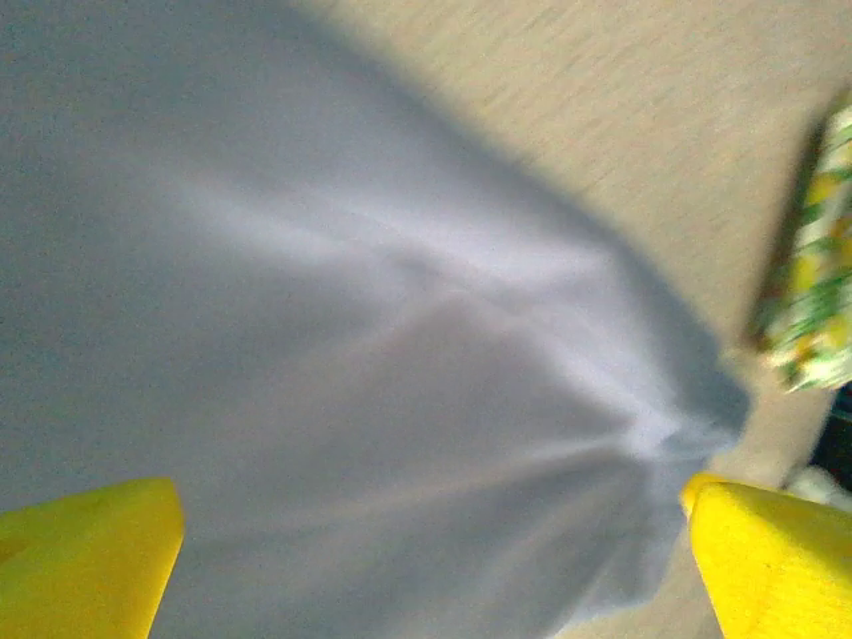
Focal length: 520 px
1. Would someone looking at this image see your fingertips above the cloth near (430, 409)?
no
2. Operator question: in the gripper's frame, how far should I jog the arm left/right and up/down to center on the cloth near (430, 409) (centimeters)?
0.1 centimeters to the left, 5.4 centimeters down
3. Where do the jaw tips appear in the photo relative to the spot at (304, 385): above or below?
below
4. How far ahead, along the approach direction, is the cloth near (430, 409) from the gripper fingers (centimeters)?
approx. 10.2 centimeters
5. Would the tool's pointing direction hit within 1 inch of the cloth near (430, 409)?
no
